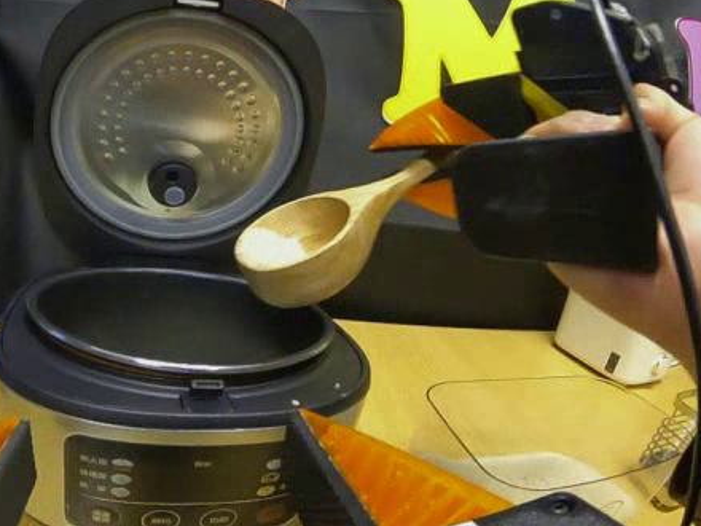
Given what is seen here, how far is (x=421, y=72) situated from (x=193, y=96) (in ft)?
1.62

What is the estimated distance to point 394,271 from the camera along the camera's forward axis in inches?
31.02

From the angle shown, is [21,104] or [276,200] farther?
[21,104]

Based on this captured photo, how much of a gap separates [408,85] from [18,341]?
68.0cm

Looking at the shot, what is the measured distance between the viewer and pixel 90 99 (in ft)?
0.96

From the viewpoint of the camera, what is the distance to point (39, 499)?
18.2 cm

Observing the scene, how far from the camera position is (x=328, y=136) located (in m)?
0.74

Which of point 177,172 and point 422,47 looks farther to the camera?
point 422,47

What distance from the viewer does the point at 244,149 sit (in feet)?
1.20

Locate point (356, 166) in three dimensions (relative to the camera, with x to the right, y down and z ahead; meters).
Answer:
(0.012, -0.161, 0.752)

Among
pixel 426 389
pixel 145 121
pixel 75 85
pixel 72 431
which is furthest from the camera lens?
pixel 426 389

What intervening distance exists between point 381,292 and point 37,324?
621 millimetres

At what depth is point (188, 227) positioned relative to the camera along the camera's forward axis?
37.1 centimetres

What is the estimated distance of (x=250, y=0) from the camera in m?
0.28

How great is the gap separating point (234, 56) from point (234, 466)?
28.9 cm

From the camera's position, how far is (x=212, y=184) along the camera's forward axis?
37.1 centimetres

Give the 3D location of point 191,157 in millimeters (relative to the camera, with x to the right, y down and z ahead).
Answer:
(-116, -90, 354)

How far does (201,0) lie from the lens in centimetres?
27.6

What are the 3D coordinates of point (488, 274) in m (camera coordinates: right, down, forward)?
(0.226, 0.025, 0.798)

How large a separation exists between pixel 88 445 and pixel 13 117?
785mm

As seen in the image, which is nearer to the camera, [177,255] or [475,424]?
[177,255]

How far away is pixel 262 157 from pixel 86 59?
15.5 cm

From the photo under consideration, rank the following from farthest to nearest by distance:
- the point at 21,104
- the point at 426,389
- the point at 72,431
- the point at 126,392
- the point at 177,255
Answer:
the point at 21,104
the point at 426,389
the point at 177,255
the point at 126,392
the point at 72,431
